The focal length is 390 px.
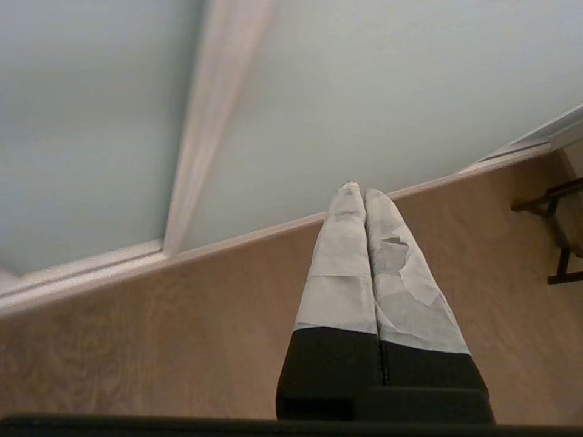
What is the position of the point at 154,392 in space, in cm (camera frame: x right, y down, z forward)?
(-27.8, 35.6, 82.0)

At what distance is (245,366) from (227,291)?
175 millimetres

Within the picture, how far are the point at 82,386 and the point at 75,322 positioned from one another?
0.12 m

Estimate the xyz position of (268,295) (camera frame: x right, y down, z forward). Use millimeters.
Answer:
(-57, 193, 981)

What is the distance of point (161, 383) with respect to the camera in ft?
2.73

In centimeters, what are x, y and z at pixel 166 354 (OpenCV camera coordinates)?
(-26.5, 28.9, 85.3)

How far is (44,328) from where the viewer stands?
79.3cm

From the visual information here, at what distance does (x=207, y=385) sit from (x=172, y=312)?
17.5 centimetres

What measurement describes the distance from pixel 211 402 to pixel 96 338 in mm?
271

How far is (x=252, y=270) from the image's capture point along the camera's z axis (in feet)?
3.23

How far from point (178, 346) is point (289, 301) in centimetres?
28.0

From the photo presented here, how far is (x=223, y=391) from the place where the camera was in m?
0.87

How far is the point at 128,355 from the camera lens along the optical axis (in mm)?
827

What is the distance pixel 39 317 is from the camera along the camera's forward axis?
0.80 m

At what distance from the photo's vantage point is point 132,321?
0.85 m

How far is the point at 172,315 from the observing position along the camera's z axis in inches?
34.75

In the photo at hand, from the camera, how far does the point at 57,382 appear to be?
0.77m

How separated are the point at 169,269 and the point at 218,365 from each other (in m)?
0.24
